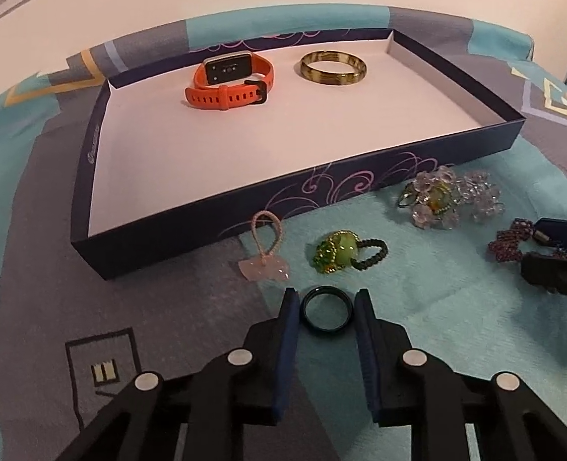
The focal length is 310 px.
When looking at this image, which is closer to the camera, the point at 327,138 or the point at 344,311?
the point at 344,311

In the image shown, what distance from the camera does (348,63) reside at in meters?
0.267

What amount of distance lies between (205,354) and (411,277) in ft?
0.321

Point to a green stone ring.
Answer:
(339, 252)

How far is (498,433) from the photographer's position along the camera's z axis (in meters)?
0.047

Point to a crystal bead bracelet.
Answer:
(448, 197)

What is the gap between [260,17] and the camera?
284 millimetres

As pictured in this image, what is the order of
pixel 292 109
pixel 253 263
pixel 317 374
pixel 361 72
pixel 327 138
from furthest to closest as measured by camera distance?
1. pixel 361 72
2. pixel 292 109
3. pixel 327 138
4. pixel 253 263
5. pixel 317 374

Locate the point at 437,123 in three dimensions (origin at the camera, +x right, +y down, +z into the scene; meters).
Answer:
(0.117, -0.083, 0.208)

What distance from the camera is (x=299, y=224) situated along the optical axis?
6.11 inches

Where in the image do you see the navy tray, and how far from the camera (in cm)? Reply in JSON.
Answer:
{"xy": [274, 205], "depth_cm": 14.4}

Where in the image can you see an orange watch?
[231,86]

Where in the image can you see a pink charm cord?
(265, 250)

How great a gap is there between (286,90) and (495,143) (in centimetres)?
16.7

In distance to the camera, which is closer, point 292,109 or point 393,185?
point 393,185

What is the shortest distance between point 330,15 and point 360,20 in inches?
1.63

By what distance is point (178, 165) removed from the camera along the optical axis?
0.182m

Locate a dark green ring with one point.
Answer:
[326,311]

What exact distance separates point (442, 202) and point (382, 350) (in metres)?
0.096

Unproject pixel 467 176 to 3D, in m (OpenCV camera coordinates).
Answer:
(0.104, -0.031, 0.152)

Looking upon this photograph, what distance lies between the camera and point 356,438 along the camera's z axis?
95 mm

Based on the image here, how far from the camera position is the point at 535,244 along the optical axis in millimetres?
139

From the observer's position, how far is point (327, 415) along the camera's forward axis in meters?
0.101
